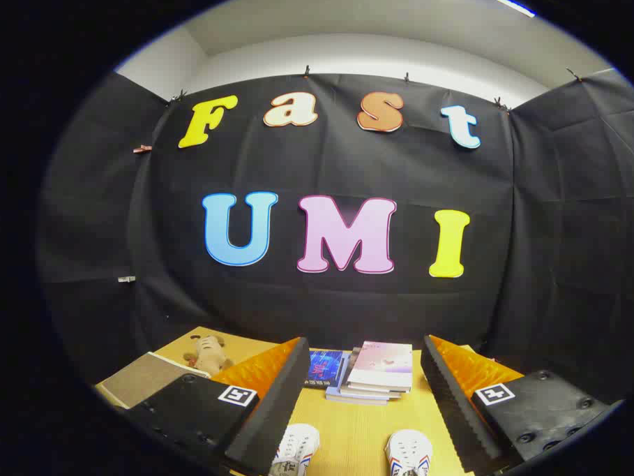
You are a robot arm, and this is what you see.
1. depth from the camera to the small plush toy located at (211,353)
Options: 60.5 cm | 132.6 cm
60.5 cm
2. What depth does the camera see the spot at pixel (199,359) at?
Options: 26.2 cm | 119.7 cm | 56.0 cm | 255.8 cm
56.0 cm
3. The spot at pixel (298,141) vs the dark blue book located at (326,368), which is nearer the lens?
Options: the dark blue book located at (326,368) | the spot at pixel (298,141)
the dark blue book located at (326,368)
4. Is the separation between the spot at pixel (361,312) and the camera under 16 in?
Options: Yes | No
No
